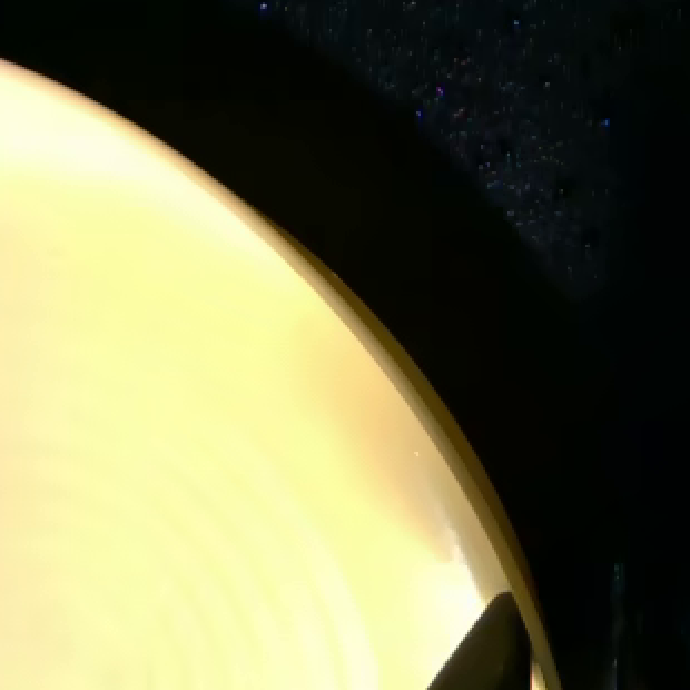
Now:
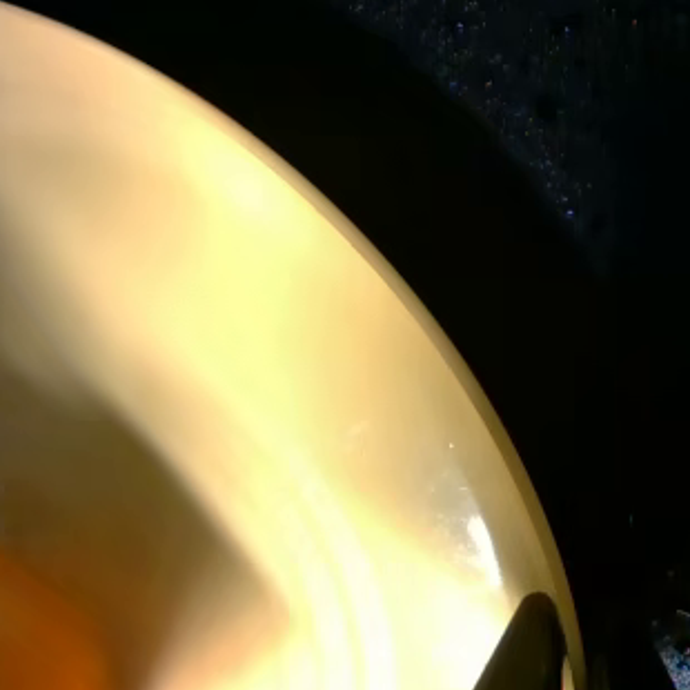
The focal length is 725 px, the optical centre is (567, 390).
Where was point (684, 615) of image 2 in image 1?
out of view
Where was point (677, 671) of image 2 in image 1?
out of view
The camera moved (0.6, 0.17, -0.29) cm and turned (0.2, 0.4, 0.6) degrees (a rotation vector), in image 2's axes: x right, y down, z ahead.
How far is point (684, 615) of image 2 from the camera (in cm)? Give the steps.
Match in image 1: out of view, so can't triangulate
Depth ≈ 9.8 cm
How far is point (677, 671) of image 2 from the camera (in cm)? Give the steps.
Match in image 1: out of view, so can't triangulate
Depth ≈ 10.1 cm
